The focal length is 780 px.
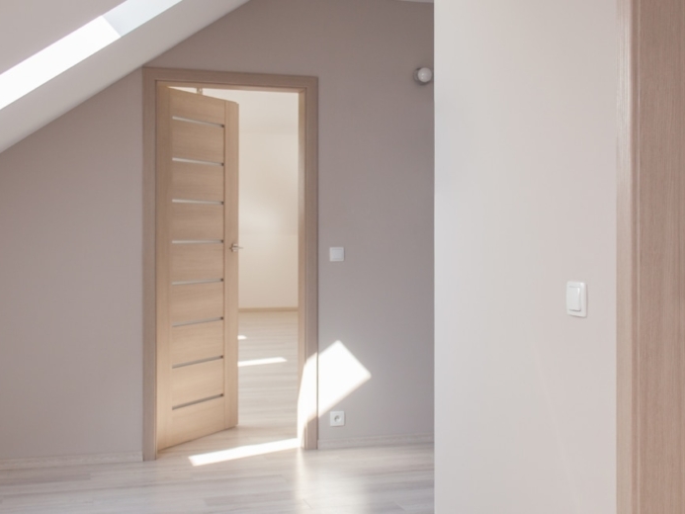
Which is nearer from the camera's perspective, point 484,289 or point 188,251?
point 484,289

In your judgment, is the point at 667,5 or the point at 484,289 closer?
the point at 667,5

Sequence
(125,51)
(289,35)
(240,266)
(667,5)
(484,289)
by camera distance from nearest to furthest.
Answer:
(667,5) → (484,289) → (125,51) → (289,35) → (240,266)

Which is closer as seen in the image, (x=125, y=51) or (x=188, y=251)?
(x=125, y=51)

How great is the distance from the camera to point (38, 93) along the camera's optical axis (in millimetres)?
3588

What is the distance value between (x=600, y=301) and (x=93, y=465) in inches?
138

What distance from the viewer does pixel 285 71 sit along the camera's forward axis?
481cm

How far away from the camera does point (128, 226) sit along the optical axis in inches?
181

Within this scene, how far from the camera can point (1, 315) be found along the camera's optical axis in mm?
4482

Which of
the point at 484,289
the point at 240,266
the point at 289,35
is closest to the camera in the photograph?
the point at 484,289

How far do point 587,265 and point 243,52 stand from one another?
3.31 meters

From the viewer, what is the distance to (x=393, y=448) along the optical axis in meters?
4.86

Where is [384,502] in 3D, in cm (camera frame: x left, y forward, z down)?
(-20, 375, 118)

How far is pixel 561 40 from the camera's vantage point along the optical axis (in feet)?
6.70

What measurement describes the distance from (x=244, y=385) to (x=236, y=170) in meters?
2.05

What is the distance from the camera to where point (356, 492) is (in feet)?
12.9

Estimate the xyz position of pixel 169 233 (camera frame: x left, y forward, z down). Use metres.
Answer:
(1.04, 4.79, -0.14)

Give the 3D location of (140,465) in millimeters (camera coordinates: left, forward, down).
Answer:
(1136, 4498, 1175)

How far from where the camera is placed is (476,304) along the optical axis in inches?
101

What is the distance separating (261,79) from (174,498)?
245 centimetres

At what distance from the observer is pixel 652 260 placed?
1743 millimetres

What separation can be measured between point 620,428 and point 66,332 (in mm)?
3546

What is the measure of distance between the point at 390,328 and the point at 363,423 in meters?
0.62
